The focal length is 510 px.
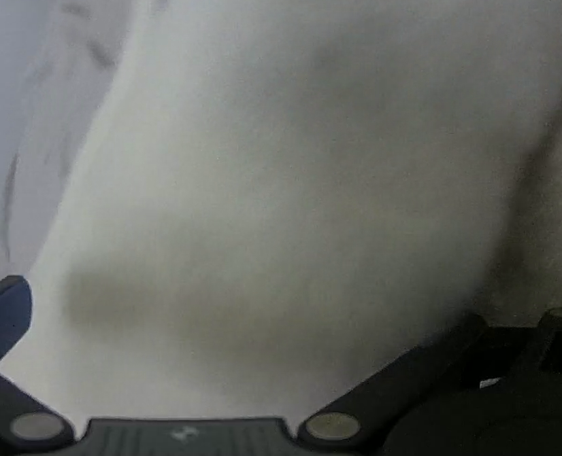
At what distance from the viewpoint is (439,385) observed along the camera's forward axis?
77 millimetres

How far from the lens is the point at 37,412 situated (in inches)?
2.33

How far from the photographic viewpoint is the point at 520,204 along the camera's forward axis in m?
0.113

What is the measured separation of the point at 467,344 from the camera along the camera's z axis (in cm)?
8.7

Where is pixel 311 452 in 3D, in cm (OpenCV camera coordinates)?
(0.5, 2.8, 5.8)

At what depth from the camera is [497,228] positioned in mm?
115

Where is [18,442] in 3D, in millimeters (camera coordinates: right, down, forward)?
(-31, 28, 53)

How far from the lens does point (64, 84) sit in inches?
21.11

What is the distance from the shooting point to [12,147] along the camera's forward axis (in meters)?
1.217

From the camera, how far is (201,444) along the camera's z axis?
58mm

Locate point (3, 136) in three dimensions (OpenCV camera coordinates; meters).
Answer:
(-0.738, -0.238, 1.187)

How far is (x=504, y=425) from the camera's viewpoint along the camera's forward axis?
61mm
